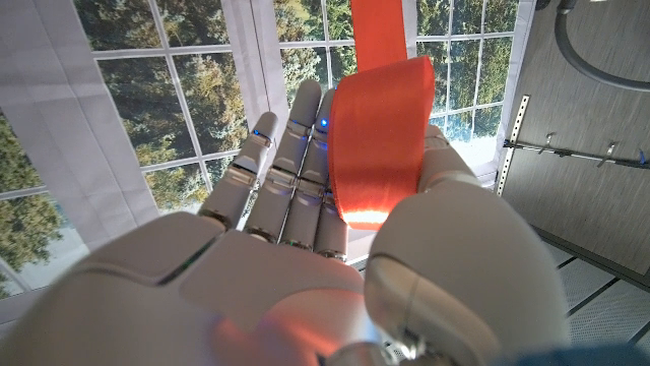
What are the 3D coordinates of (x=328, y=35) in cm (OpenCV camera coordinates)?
(-0.1, -34.1, 53.5)

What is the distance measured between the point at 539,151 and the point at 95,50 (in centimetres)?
225.7

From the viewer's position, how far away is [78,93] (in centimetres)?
41.1

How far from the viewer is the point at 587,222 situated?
58.23 inches

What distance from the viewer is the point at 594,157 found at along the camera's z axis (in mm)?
1369

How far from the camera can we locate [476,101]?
769 millimetres

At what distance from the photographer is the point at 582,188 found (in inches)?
57.28

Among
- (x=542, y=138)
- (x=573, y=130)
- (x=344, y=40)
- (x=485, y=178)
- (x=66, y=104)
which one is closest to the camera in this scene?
(x=66, y=104)

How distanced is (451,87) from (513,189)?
5.223 feet

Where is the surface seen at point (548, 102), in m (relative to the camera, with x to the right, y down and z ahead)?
(1.467, -0.546, 1.506)

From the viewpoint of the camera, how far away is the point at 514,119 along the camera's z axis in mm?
1708

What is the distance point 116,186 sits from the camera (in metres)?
0.478

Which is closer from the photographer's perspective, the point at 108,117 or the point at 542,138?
the point at 108,117

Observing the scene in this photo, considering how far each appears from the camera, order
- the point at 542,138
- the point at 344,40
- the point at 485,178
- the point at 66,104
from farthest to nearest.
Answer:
the point at 542,138 > the point at 485,178 > the point at 344,40 > the point at 66,104

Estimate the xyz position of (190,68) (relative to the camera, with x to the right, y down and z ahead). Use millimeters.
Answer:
(-281, -228, 457)

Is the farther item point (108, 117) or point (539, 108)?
point (539, 108)

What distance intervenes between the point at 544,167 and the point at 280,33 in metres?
1.987

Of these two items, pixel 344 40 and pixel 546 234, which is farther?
pixel 546 234

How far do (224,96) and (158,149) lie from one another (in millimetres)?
176

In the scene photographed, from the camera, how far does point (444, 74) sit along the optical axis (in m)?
0.694

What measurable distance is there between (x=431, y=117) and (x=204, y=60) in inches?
24.98

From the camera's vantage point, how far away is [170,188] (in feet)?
1.693

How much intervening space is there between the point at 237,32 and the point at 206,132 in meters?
0.205
